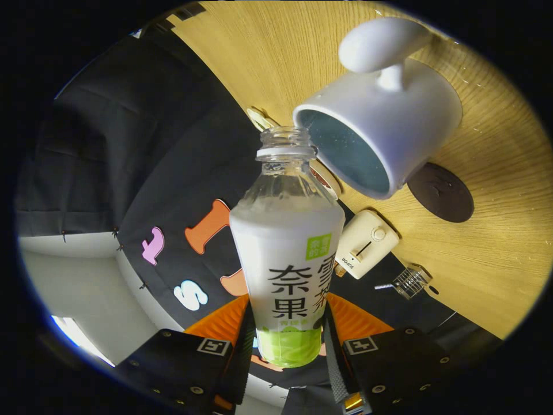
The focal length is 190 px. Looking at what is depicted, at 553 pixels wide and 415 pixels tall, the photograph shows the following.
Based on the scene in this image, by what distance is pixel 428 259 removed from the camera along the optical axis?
348 mm

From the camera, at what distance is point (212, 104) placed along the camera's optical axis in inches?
35.56

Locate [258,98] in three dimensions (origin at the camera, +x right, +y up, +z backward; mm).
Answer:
(-51, 326, -415)

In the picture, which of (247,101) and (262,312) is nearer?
(262,312)

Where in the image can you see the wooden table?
[491, 259]

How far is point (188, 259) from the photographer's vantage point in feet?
2.790

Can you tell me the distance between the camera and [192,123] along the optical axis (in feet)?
3.053

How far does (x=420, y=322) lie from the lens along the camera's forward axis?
499 millimetres

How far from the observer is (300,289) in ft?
0.283

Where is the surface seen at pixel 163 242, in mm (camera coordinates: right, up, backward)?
(-649, -223, -927)

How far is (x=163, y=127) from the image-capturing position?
2.858 feet

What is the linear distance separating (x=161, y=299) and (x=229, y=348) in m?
1.302

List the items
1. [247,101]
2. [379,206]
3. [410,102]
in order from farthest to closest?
[247,101] > [379,206] > [410,102]

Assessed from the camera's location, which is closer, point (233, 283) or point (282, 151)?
point (282, 151)

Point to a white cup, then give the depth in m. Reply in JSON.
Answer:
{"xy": [393, 121], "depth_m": 0.066}

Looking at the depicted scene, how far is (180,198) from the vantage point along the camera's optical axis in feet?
2.995

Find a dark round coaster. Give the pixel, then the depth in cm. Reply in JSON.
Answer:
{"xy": [440, 192], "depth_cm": 17.6}

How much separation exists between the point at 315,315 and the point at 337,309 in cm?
1.8

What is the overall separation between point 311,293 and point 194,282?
0.934 m

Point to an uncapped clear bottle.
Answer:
(287, 248)

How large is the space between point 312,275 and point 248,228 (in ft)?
0.132

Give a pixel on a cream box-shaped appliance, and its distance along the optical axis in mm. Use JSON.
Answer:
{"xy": [366, 243], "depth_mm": 377}
